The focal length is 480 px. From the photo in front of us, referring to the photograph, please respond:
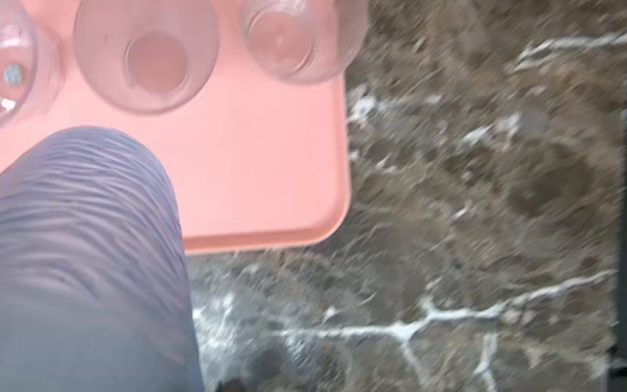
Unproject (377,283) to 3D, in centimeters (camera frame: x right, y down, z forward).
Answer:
(4.3, 6.0, 38.9)

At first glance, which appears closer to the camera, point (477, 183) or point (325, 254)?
point (325, 254)

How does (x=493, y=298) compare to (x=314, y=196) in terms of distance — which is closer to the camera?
(x=314, y=196)

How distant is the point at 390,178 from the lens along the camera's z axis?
0.38 m

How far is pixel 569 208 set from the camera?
16.56 inches

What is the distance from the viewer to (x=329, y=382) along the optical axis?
38.9 centimetres

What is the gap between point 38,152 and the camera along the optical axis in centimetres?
13.8

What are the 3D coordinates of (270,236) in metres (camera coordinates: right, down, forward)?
(-0.034, 0.027, 0.360)

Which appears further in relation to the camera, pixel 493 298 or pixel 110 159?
pixel 493 298

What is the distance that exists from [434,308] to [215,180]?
190 mm

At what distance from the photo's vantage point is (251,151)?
0.35m

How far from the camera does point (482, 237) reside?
0.41 meters

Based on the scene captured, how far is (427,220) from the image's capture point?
1.290 ft

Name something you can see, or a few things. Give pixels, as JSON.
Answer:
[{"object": "blue-grey glass", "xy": [4, 344]}]

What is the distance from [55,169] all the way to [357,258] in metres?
0.28

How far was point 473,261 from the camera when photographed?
0.41 metres

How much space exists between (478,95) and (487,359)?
0.19 metres

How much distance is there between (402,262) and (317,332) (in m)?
0.08
